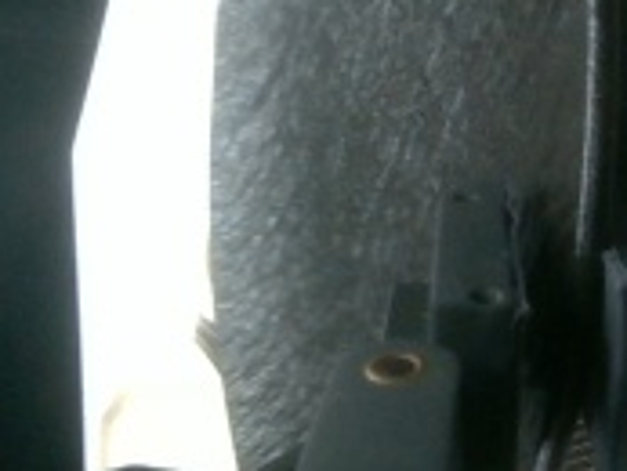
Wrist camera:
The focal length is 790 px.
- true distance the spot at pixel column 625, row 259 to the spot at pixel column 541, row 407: 2.1 centimeters.
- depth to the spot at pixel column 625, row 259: 7.7 centimeters.
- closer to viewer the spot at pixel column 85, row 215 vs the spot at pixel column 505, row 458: The spot at pixel column 505, row 458.
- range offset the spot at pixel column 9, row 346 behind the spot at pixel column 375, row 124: 119.8 centimeters.
